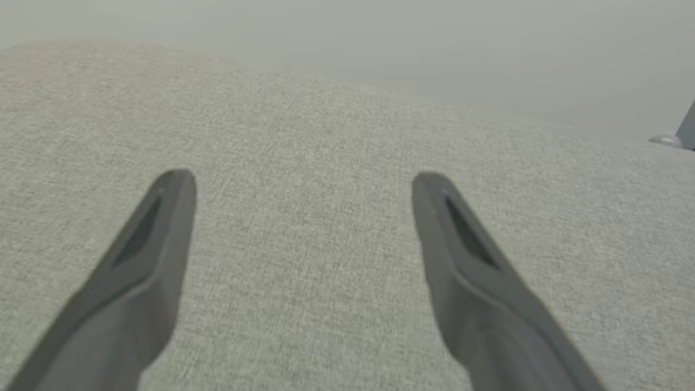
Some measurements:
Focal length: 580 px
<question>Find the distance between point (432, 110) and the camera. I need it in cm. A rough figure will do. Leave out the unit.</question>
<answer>37</answer>
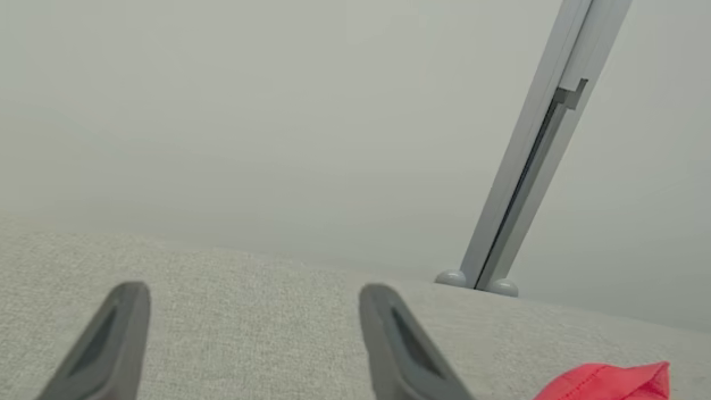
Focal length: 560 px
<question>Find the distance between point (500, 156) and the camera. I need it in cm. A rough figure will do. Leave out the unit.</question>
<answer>70</answer>
